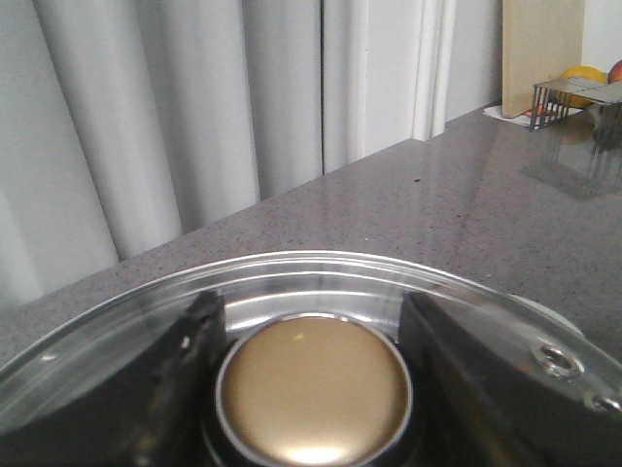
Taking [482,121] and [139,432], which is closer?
[139,432]

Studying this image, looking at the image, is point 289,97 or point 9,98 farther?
point 289,97

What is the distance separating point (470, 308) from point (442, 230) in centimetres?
39.7

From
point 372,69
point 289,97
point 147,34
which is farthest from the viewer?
point 372,69

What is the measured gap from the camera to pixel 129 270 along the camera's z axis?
0.471 meters

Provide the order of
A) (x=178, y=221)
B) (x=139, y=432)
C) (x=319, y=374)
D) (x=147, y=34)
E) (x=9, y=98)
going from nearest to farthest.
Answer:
(x=139, y=432) < (x=319, y=374) < (x=9, y=98) < (x=147, y=34) < (x=178, y=221)

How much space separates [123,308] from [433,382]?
0.384 feet

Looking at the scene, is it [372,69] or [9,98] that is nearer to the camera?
[9,98]

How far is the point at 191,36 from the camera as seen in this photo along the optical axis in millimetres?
503

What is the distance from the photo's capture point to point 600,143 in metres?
0.747

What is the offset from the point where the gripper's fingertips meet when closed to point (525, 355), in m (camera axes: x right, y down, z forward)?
(0.053, 0.002, 0.004)

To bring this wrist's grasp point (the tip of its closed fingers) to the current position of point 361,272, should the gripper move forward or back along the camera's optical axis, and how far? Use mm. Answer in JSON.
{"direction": "forward", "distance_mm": 29}

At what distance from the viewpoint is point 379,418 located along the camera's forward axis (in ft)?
0.210

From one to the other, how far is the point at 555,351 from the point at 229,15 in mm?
468

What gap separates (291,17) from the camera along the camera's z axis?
0.577m

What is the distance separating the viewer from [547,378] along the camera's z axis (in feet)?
0.360

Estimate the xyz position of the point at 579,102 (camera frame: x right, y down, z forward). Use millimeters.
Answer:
(470, -195, 848)

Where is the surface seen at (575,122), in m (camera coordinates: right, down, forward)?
(0.457, -0.159, 0.837)

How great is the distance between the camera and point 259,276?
0.492 feet

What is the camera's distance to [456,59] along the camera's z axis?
2.682ft

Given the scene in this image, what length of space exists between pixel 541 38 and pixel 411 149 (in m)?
0.352

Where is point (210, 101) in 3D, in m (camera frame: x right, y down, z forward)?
(-0.115, -0.127, 0.544)

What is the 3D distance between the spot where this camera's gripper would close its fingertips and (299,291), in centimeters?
2.0

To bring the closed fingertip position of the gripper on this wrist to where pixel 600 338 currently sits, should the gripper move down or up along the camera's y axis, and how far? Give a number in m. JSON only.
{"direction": "down", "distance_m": 0.066}

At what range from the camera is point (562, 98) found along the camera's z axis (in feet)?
2.723

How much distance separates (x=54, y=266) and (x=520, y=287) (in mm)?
437

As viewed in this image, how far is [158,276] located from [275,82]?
0.284 metres
